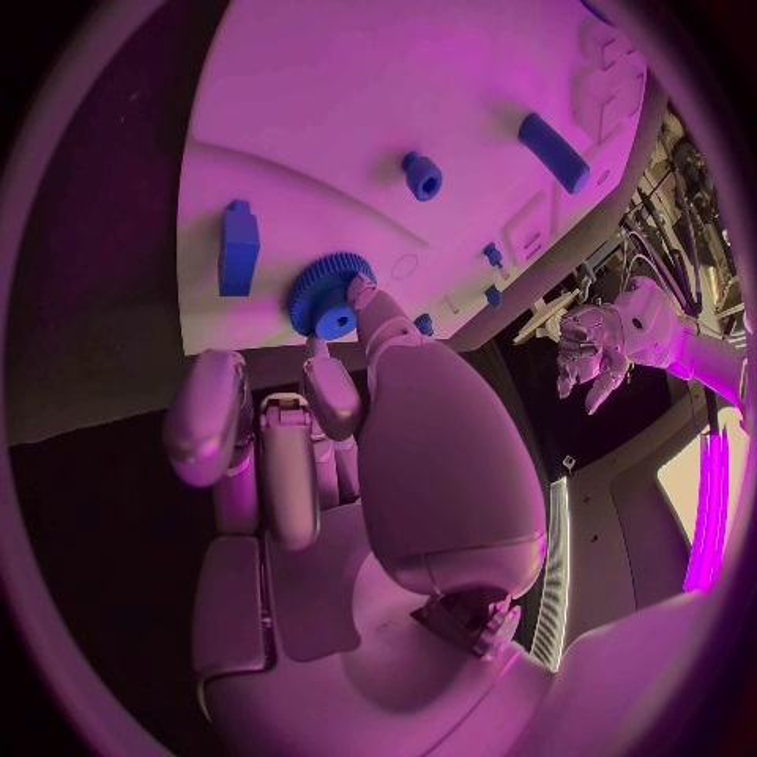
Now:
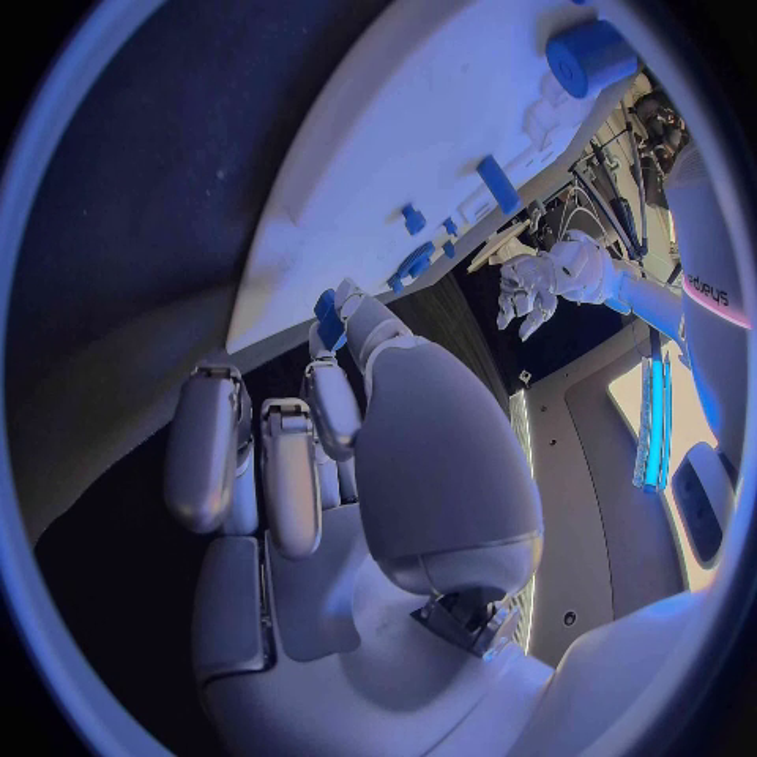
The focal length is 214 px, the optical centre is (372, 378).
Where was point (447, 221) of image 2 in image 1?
[489, 247]
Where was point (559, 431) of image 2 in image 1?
[601, 525]
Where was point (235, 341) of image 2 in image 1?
[195, 343]
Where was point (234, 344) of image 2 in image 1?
[195, 347]
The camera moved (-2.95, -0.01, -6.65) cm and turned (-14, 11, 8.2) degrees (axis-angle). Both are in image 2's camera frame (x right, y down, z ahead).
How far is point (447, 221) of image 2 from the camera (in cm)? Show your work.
In image 1: (489, 247)
Lens distortion: too large to triangulate
Depth by eye ≈ 22.3 cm
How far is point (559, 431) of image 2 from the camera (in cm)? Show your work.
In image 1: (601, 525)
Lens distortion: too large to triangulate
Depth by eye ≈ 166.8 cm
